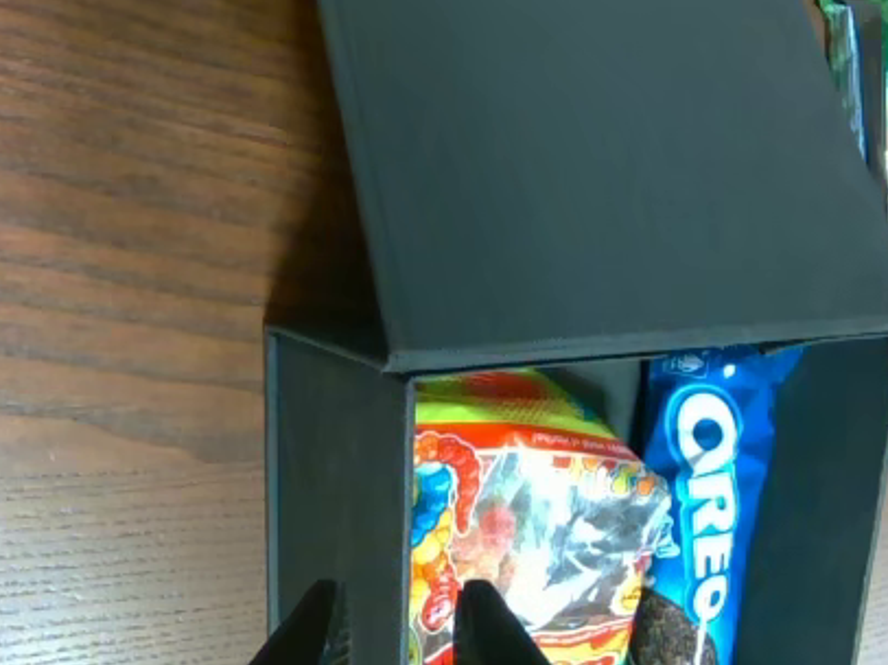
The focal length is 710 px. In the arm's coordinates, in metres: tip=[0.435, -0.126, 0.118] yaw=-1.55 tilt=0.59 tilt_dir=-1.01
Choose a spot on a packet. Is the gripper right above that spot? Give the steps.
Packet: at (539, 502)
Spot straight below the gripper: (173, 417)
Gap right in the picture ≈ 0.104 m
Gap up in the picture ≈ -0.031 m
Picture right, in the arm's axes = (cos(yaw), sin(yaw)) = (cos(-1.55), sin(-1.55)) = (0.021, -1.000)
Picture up, in the arm's axes = (-sin(yaw), cos(yaw)) = (1.000, 0.021)
Move = gap right * picture right + gap up * picture up = 0.104 * (0.021, -1.000) + (-0.031) * (1.000, 0.021) = (-0.029, -0.105) m
Target = tip + move = (0.435, -0.126) + (-0.029, -0.105) = (0.406, -0.231) m
Distance to move = sqrt((-0.029)^2 + (-0.105)^2) = 0.109 m
Lined up (within 0.02 m)? 0.109 >= 0.02, so no
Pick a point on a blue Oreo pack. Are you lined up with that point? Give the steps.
Blue Oreo pack: at (709, 397)
Spot straight below the gripper: (173, 417)
Gap right in the picture ≈ 0.184 m
Gap up in the picture ≈ -0.005 m (measured parallel to the ground, though from here the point appears above the landing spot)
Picture right, in the arm's axes = (cos(yaw), sin(yaw)) = (cos(-1.55), sin(-1.55)) = (0.021, -1.000)
Picture up, in the arm's axes = (-sin(yaw), cos(yaw)) = (1.000, 0.021)
Move = gap right * picture right + gap up * picture up = 0.184 * (0.021, -1.000) + (-0.005) * (1.000, 0.021) = (-0.001, -0.184) m
Target = tip + move = (0.435, -0.126) + (-0.001, -0.184) = (0.434, -0.310) m
Distance to move = sqrt((-0.001)^2 + (-0.184)^2) = 0.184 m
Lined up (within 0.02 m)? 0.184 >= 0.02, so no
